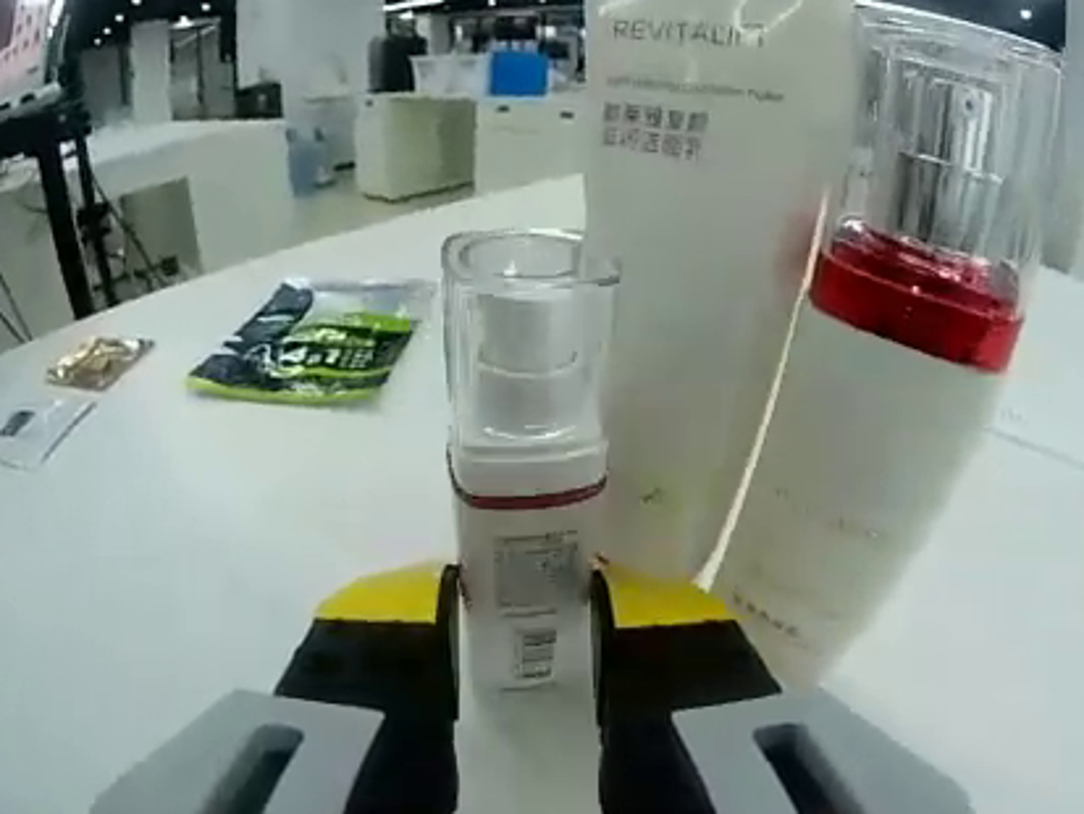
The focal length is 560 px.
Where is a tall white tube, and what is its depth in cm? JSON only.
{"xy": [720, 59], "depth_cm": 8.3}
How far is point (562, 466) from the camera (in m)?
0.094
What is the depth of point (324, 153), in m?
4.006
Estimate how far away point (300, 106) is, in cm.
387.4
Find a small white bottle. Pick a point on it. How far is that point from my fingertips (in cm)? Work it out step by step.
Where the fingertips would meet: at (571, 554), depth ≈ 12.8 cm
Small white bottle: at (528, 300), depth ≈ 8.9 cm
Ahead = object depth − fingertip depth = 8.9 − 12.8 = -3.9 cm
Right of the fingertips ≈ -1.1 cm
Down from the fingertips ≈ -6.0 cm
Distance = √(ahead² + right² + down²) = √((-3.9)² + (-1.1)² + (-6.0)²) = 7.2 cm
